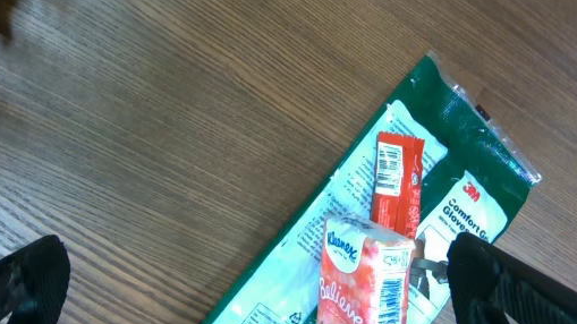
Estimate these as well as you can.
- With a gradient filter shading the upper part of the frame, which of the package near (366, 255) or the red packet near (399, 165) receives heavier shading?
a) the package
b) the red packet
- b
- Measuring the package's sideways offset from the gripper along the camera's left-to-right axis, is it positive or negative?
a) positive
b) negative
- a
